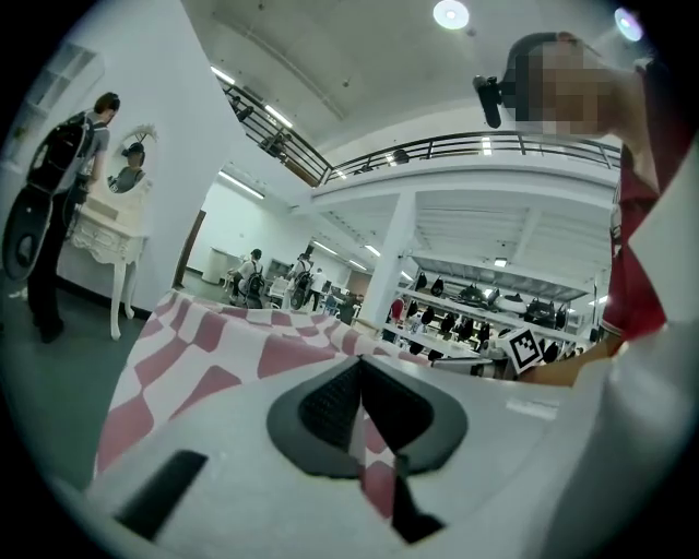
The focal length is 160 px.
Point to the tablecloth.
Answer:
[371,437]

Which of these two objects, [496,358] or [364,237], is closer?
[496,358]

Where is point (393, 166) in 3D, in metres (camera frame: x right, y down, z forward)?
(0.560, -1.591, 2.084)

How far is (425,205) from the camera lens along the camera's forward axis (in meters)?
2.426

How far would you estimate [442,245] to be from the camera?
341.5 cm

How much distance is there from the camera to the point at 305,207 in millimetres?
3639

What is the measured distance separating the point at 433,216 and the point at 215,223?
4.553 m

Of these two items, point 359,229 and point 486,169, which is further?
point 359,229

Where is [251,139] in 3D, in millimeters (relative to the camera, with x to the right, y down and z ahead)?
(-1948, -2625, 2290)

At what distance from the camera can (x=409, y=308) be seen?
2218 mm

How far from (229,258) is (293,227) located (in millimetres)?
1946

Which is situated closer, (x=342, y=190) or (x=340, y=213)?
(x=342, y=190)

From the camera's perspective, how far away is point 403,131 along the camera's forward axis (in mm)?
4119

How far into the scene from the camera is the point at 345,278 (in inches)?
270.91

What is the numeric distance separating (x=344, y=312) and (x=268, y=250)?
2833 mm

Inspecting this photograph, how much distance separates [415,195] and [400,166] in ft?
1.847

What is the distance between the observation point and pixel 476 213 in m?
2.031

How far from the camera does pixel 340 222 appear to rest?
4.225 meters
